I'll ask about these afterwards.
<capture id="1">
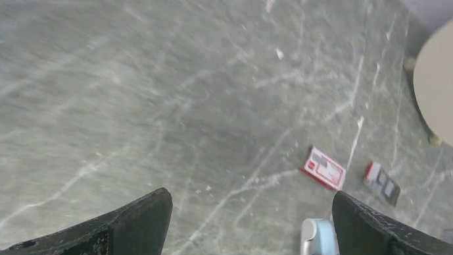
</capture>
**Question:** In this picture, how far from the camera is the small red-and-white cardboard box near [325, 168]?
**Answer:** Roughly 41.5 cm

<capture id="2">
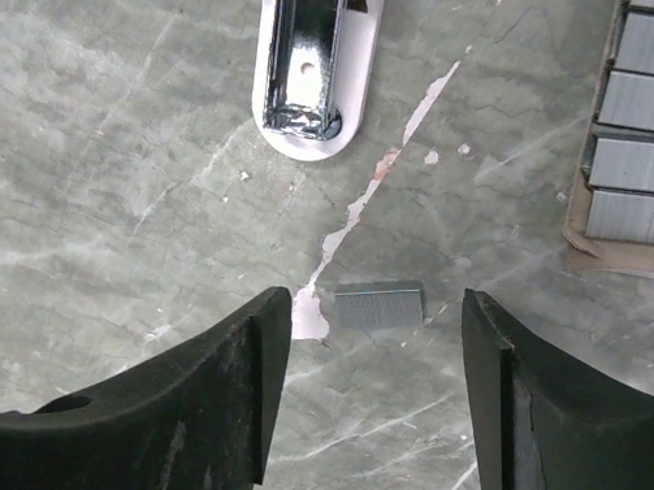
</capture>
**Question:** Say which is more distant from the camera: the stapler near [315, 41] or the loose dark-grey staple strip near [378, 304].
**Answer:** The loose dark-grey staple strip

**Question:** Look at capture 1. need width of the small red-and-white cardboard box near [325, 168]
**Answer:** Roughly 3.9 cm

